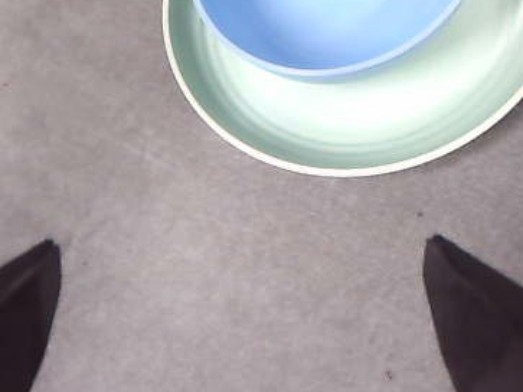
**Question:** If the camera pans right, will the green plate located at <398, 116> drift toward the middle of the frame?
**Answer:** yes

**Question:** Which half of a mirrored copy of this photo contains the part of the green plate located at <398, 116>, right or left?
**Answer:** left

